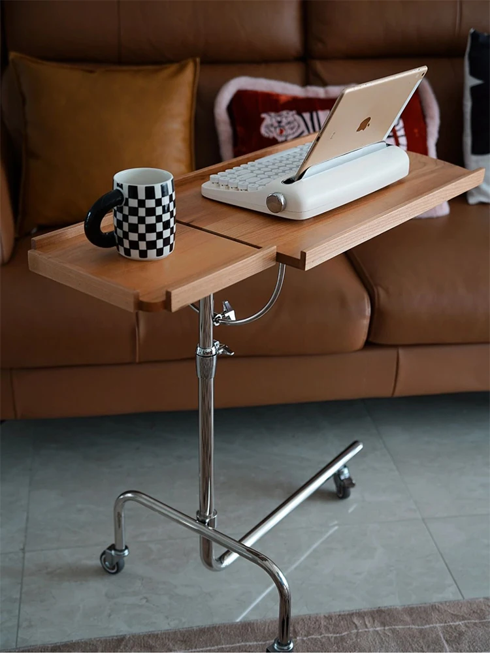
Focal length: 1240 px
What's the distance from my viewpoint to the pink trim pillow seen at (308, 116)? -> From the viewpoint of this photo, the pink trim pillow seen at (308, 116) is 2.51 m away.
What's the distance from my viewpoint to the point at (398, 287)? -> From the viewpoint of this photo, the point at (398, 287) is 2.28 m away.
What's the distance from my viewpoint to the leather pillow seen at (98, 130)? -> From the viewpoint of this photo, the leather pillow seen at (98, 130) is 2.41 m away.
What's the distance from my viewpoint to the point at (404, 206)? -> From the viewpoint of this photo, the point at (404, 206) is 1.82 m away.
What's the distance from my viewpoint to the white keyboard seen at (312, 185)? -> From the viewpoint of this photo, the white keyboard seen at (312, 185) is 1.79 m away.
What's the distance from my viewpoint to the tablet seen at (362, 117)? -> From the viewpoint of this photo, the tablet seen at (362, 117) is 1.78 m away.
